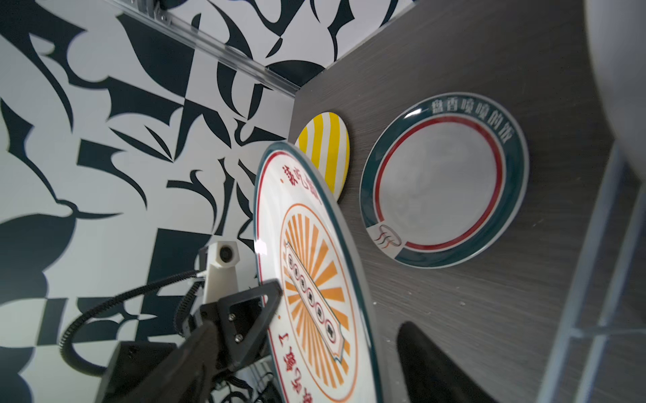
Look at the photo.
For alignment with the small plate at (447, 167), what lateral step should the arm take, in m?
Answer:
Right 0.16 meters
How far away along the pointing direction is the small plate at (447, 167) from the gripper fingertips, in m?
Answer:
~0.21 meters
